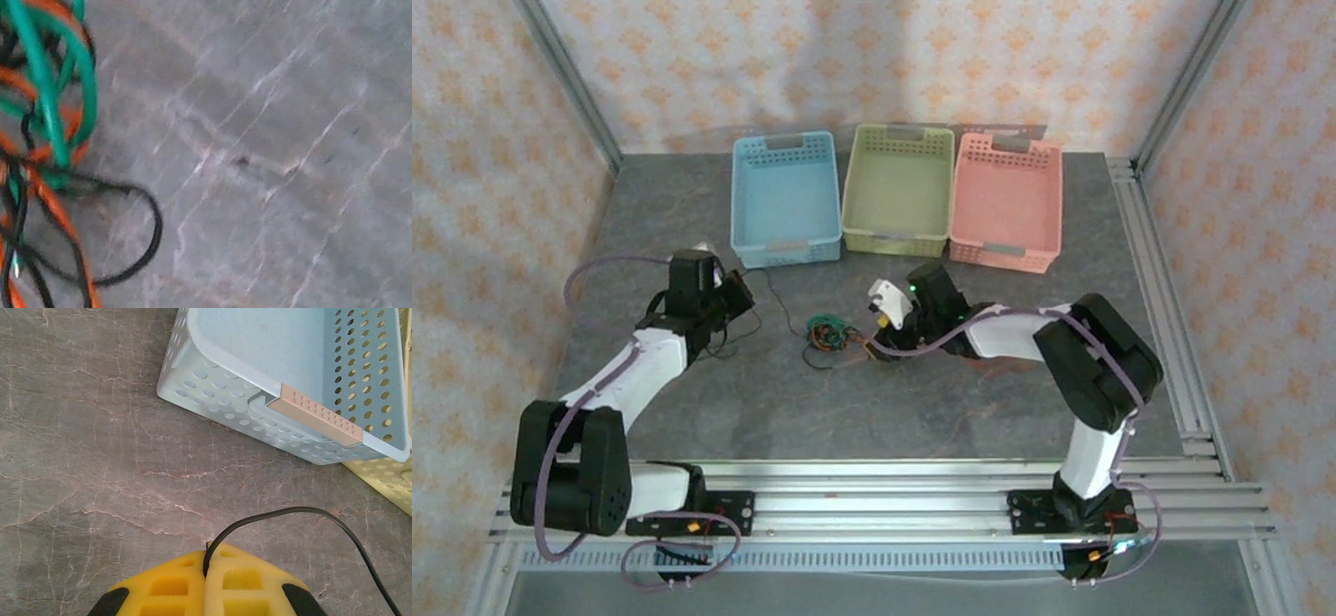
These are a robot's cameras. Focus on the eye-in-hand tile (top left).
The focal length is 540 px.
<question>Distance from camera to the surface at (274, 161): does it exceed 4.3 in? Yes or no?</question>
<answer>yes</answer>
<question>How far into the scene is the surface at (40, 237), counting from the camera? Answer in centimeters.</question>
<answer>12.9 cm</answer>
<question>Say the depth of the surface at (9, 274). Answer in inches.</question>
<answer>4.6 in</answer>
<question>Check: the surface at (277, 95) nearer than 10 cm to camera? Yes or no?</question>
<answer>no</answer>
